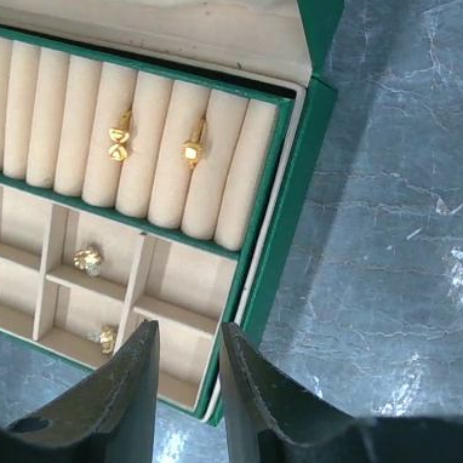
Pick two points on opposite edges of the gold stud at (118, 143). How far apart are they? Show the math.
Real size ≈ 2.0 cm
Opposite edges: (118, 161), (120, 118)
Apparent size = √((120 − 118)² + (161 − 118)²) = 43 px
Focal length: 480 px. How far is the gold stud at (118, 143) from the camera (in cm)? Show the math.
Distance from the camera = focal length × real size / apparent size = 480 × 2.0 / 43 = 22.3 cm
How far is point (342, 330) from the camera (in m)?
0.26
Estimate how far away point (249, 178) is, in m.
0.20
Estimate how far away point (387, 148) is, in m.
0.23
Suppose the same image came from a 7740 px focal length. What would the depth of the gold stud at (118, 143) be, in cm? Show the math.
Distance from the camera = focal length × real size / apparent size = 7740 × 2.0 / 43 = 360.0 cm
